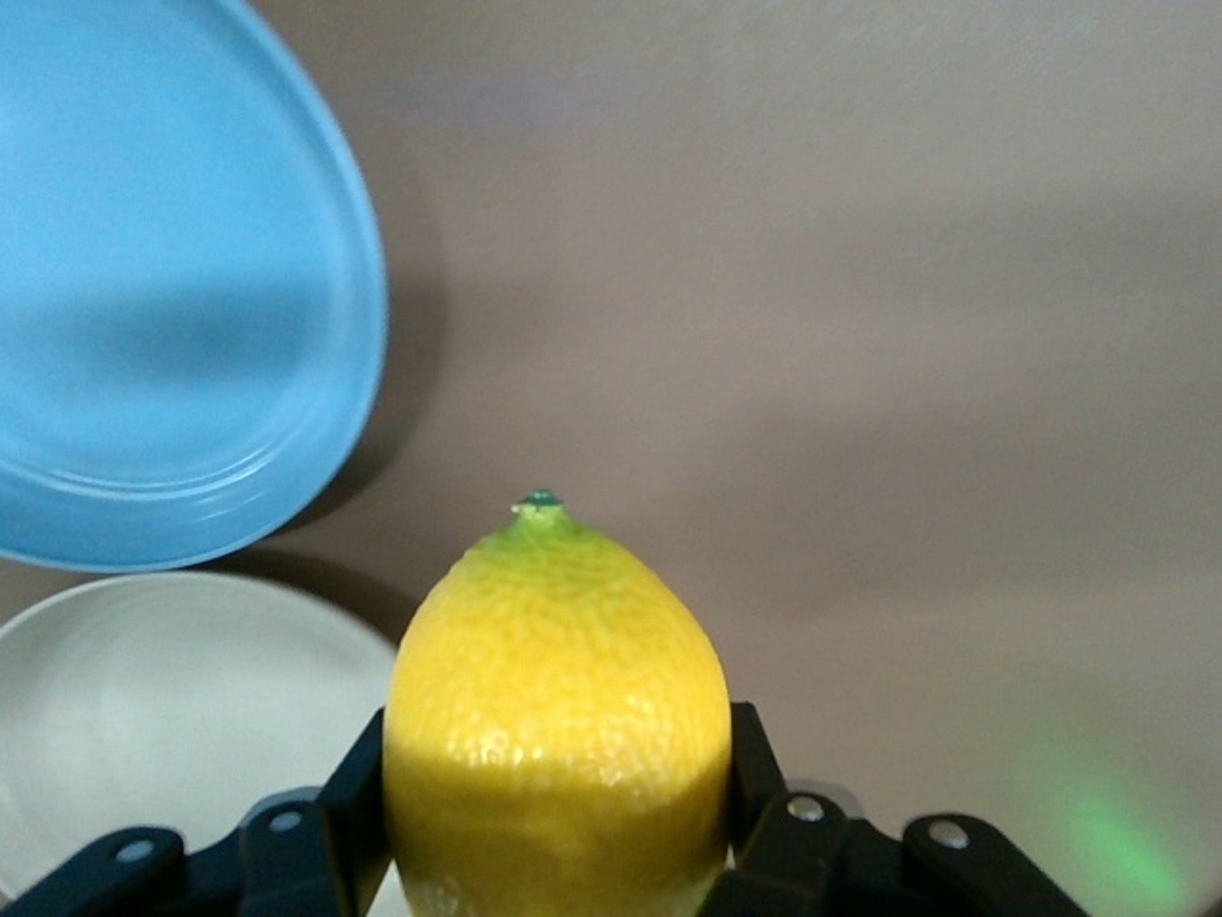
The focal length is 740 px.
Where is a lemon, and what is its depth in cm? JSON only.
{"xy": [558, 730], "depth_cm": 10.3}
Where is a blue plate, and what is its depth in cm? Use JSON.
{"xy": [193, 272], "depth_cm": 23.4}
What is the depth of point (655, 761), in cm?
10.6
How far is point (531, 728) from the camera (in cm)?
10.3
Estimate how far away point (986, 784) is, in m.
0.333
